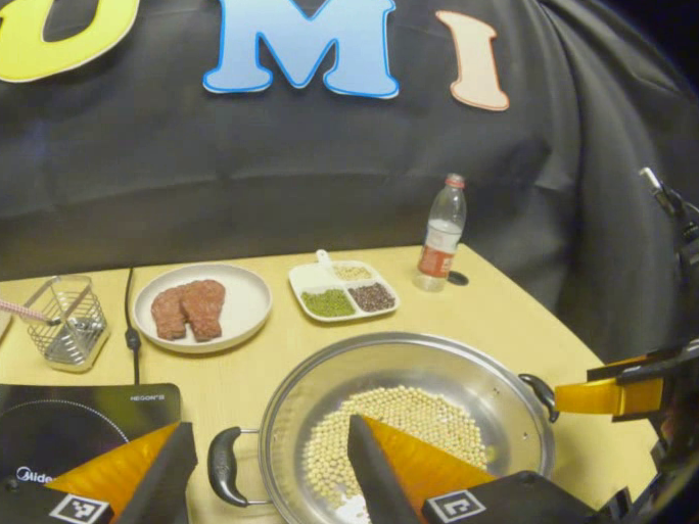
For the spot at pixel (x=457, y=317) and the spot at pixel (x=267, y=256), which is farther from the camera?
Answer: Between the spot at pixel (x=457, y=317) and the spot at pixel (x=267, y=256), the more distant from the lens is the spot at pixel (x=267, y=256).
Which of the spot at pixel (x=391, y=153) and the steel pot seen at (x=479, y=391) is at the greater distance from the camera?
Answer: Comparing the steel pot seen at (x=479, y=391) and the spot at pixel (x=391, y=153), the more distant object is the spot at pixel (x=391, y=153).
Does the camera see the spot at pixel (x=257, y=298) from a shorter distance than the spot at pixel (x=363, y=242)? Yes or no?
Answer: Yes.
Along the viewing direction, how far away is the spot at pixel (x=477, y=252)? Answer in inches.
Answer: The spot at pixel (x=477, y=252) lies at roughly 33.9 inches from the camera.
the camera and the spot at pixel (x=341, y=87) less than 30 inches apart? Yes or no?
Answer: Yes.
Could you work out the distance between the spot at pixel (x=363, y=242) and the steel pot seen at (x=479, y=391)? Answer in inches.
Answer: The real-world distance between the spot at pixel (x=363, y=242) and the steel pot seen at (x=479, y=391) is approximately 17.2 inches.
